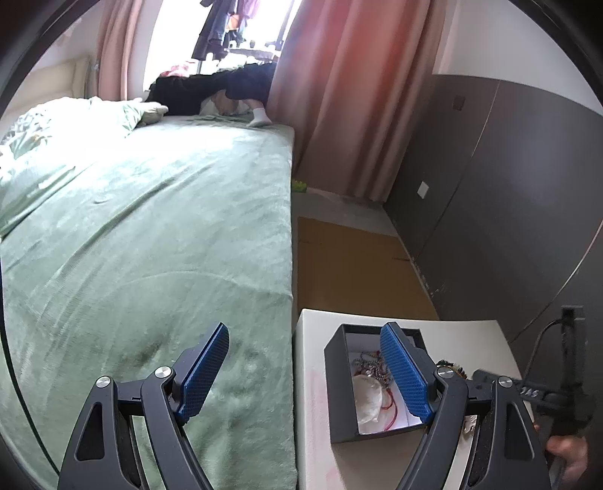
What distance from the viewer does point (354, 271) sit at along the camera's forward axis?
1098 millimetres

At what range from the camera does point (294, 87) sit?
45.46 inches

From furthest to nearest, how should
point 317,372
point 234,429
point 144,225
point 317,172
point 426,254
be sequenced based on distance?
point 317,172, point 426,254, point 144,225, point 317,372, point 234,429

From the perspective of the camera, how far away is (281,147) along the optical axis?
35.57 inches

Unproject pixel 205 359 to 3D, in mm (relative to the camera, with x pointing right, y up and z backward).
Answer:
(-39, -39, -82)

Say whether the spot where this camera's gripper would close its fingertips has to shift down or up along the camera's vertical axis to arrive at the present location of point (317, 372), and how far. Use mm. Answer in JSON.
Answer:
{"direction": "down", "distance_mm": 89}

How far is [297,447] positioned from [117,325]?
247 millimetres

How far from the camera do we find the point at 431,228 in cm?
115.2

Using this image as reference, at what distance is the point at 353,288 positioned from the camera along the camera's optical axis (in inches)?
39.95

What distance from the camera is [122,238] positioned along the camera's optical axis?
0.310m

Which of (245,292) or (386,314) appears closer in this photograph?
(245,292)

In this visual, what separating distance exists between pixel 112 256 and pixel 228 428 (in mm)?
306

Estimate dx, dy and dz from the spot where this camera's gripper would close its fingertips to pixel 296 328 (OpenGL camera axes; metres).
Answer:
(-0.008, -0.052, -0.168)

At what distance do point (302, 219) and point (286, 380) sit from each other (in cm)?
117.9

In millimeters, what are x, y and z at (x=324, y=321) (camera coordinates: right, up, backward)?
(28, -78, -299)

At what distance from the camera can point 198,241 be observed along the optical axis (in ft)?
1.162

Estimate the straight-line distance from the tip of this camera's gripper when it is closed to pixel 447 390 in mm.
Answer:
87

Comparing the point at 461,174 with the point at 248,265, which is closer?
the point at 248,265

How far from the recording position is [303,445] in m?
0.176

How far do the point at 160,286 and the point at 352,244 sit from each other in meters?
1.110

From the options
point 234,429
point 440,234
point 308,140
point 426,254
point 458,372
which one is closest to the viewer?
point 234,429

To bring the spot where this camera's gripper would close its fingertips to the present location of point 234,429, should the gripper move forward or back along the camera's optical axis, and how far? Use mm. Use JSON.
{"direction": "forward", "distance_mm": 40}

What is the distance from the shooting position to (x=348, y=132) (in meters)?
1.315

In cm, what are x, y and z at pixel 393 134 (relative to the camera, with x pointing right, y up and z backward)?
(61.8, 87.8, -133.3)

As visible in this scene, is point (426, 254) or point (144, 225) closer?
point (144, 225)

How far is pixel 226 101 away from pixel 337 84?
28.85 inches

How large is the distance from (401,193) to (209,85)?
5.081ft
